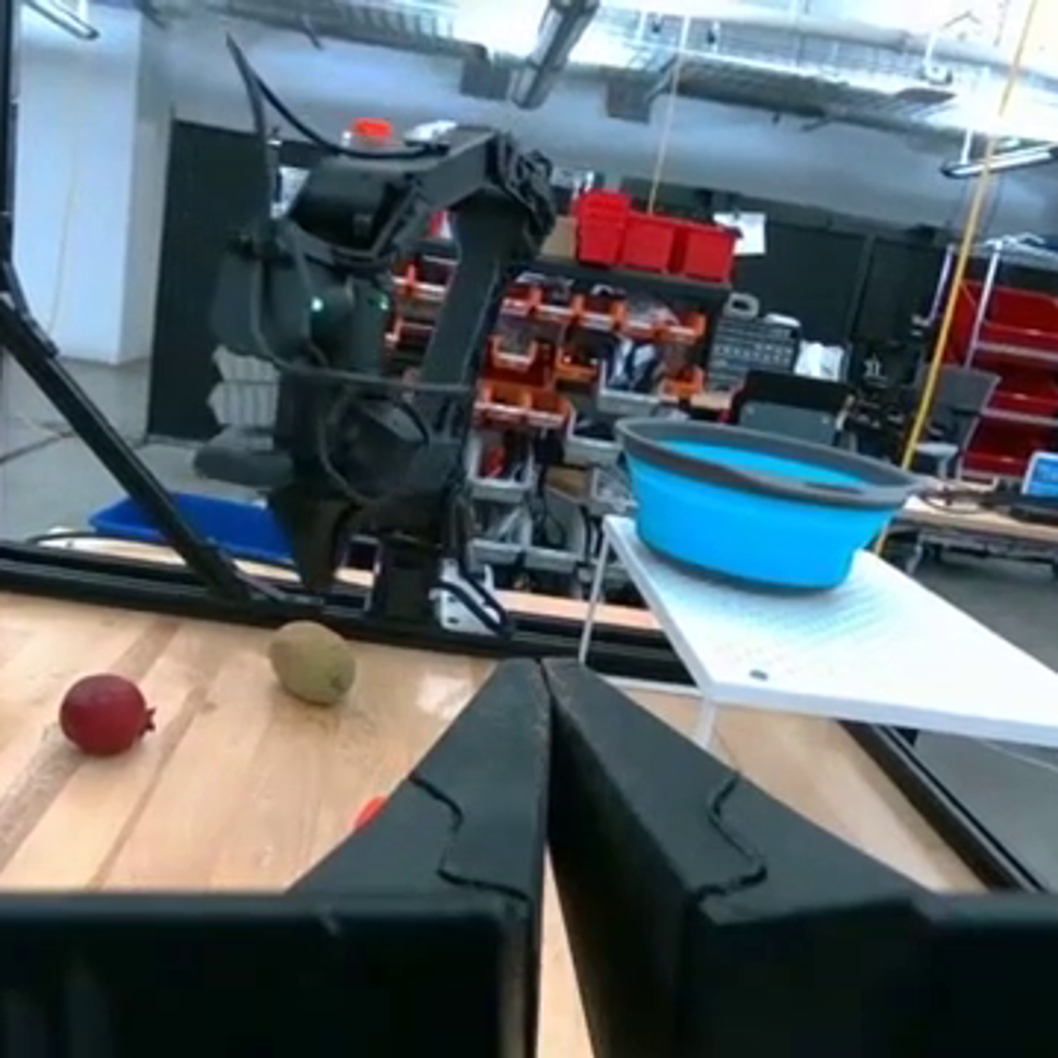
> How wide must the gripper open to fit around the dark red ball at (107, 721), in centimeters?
My estimate is 4.7 cm.
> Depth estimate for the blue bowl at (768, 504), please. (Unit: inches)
About 21.6 in from the camera.
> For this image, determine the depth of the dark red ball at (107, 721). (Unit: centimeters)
Somewhere near 54.6 cm.
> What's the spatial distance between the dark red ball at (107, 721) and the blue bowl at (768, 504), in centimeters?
~40.1 cm
